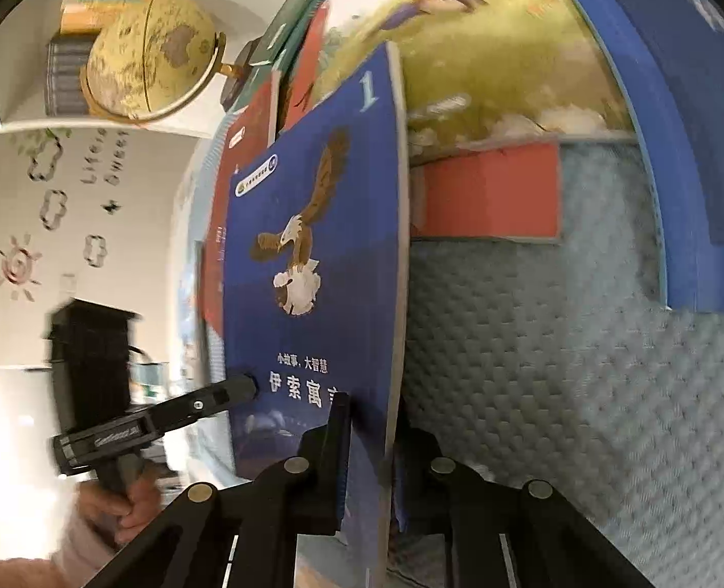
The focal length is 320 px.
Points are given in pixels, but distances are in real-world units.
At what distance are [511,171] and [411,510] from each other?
96mm

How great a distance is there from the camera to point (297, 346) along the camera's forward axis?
0.150 meters

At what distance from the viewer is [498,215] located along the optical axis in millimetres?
86

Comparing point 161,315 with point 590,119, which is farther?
point 161,315

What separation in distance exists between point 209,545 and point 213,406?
13.0 cm

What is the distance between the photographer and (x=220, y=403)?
0.546ft

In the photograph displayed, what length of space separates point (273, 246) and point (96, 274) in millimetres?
1713

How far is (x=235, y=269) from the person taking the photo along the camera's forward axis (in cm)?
20.2

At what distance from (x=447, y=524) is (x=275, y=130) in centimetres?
24.4

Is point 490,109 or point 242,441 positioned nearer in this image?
point 490,109

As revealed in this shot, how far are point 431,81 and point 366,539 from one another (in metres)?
0.194

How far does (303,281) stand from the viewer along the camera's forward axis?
0.146 m

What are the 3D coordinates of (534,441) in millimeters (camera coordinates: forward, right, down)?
(73, 50, 41)

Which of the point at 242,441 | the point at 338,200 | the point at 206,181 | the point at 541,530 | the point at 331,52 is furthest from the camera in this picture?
the point at 206,181

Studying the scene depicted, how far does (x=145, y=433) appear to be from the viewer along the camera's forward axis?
0.129 meters

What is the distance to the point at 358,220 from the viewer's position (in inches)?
4.59

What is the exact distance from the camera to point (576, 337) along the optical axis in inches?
2.63

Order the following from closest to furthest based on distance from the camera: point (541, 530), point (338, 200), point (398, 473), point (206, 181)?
point (541, 530), point (398, 473), point (338, 200), point (206, 181)

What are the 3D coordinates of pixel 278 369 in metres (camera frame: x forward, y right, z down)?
(0.163, -0.045, 0.040)

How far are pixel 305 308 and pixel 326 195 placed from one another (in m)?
0.053

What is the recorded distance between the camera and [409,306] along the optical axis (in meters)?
0.112

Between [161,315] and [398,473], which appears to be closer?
[398,473]

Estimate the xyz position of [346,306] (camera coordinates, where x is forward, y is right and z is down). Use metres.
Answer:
(0.123, -0.006, 0.005)
